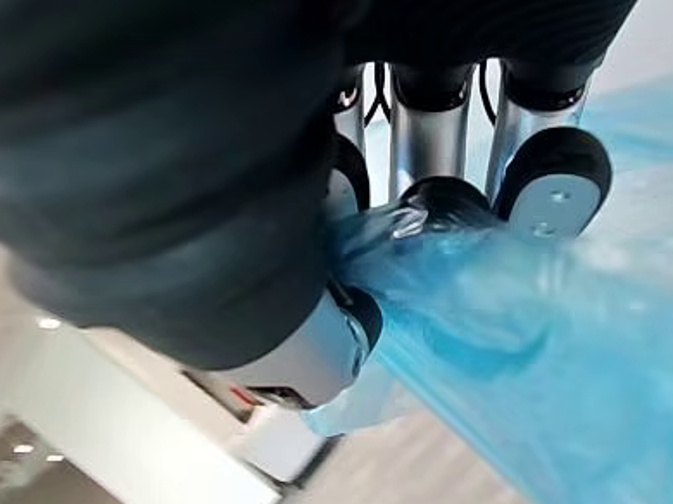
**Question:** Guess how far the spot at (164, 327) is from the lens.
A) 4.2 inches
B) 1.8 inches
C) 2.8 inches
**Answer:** C)

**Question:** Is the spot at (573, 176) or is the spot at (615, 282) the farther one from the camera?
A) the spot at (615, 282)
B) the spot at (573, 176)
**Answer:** A)

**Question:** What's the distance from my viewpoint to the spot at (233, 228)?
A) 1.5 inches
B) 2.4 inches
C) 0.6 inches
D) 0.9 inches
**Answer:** B)

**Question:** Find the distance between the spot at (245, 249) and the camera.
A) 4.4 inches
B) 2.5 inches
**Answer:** B)

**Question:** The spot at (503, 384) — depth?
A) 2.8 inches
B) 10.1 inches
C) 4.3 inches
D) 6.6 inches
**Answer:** D)

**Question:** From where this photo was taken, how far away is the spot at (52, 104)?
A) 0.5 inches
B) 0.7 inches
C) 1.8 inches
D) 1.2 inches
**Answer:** C)

